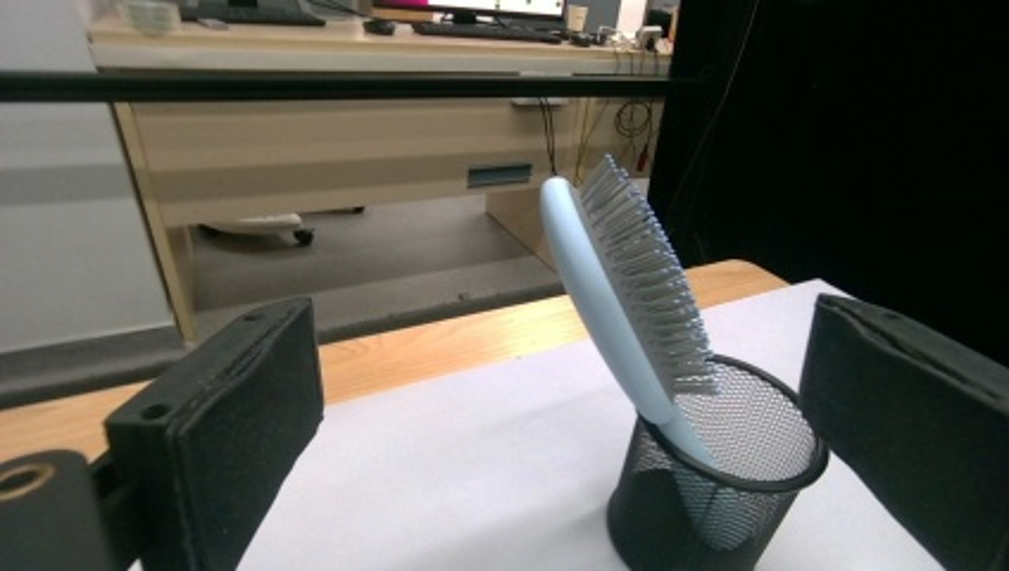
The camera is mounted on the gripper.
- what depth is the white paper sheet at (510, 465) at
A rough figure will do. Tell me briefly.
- Measured from the camera, the white paper sheet at (510, 465) is 33 centimetres away.
